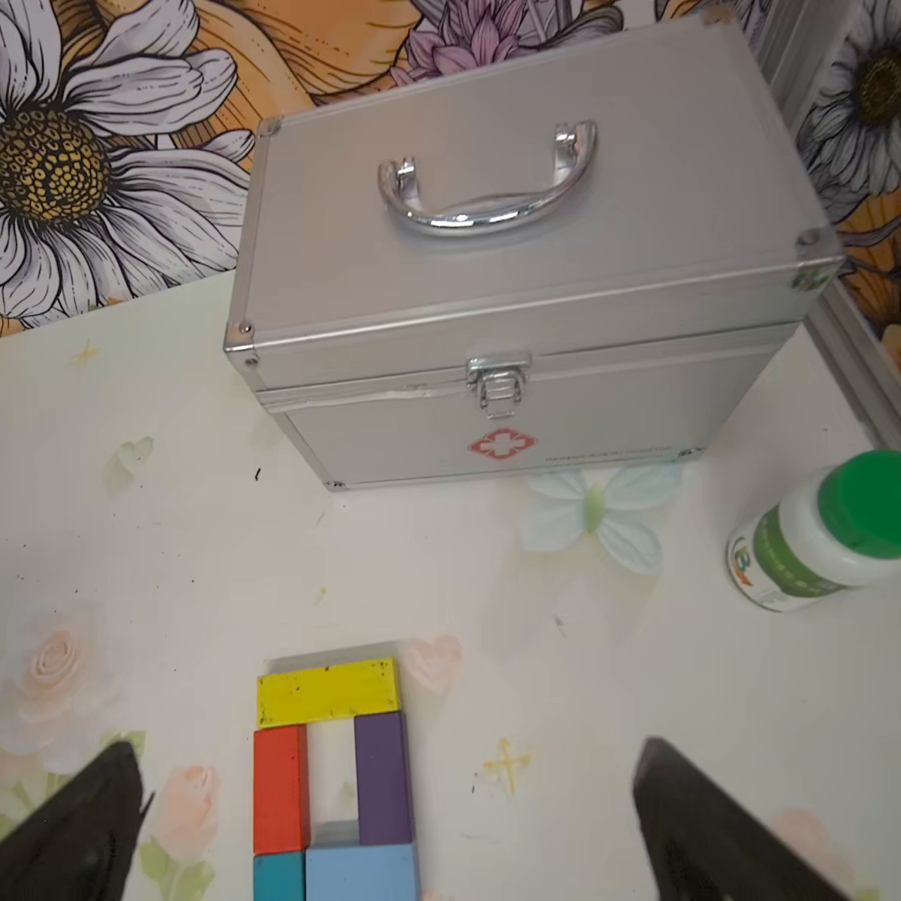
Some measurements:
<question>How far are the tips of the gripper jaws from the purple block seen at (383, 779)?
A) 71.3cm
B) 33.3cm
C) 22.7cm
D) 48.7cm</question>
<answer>C)</answer>
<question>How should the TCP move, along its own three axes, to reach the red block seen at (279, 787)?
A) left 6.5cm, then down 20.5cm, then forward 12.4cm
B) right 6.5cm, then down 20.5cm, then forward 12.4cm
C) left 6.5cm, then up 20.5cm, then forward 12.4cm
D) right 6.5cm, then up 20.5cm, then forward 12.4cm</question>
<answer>A)</answer>
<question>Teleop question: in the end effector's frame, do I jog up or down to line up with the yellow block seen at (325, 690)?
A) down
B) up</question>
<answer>A)</answer>
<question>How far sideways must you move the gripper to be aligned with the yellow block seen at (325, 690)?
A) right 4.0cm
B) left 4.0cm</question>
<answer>B)</answer>
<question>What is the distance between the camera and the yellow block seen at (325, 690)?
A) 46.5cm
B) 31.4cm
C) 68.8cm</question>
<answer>B)</answer>
